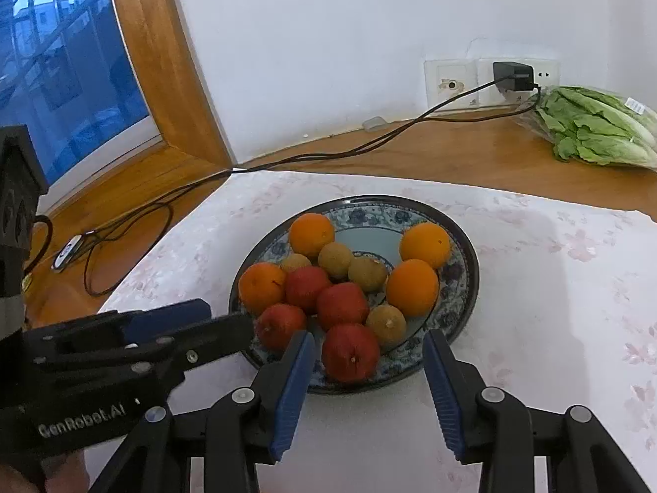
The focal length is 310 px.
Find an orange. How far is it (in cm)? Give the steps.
Location: (412, 285)
Opposite edges: (392, 272), (434, 303)
Span in the image = √((434 − 392)² + (303 − 272)²) = 52 px
Physical span ≈ 3.1 cm
Distance = focal length × physical span / span in the image = 310 × 3.1 / 52 = 18.5 cm
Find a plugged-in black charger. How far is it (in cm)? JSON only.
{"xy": [511, 77], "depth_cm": 35.1}
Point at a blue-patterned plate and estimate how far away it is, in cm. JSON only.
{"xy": [370, 224], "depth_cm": 25.9}
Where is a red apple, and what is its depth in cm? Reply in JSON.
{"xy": [351, 352], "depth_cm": 14.4}
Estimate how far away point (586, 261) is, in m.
0.196
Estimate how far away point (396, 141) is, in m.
0.404
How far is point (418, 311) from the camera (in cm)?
17.7
